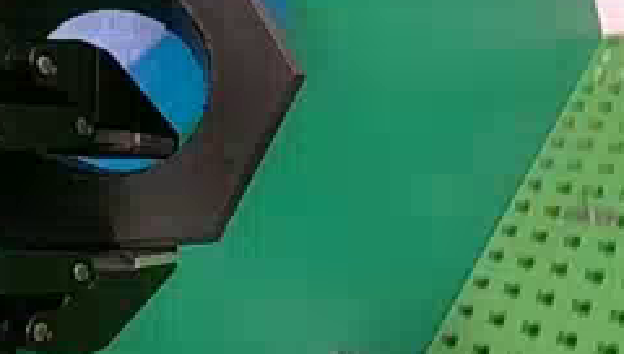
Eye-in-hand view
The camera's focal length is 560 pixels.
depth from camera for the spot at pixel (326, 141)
~58 cm.
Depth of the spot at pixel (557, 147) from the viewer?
~89 cm.
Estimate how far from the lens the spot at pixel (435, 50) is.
~69 cm.
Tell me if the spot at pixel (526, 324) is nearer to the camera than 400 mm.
Nope.
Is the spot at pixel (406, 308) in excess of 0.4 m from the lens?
Yep.
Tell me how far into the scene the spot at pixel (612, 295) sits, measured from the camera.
~65 cm.
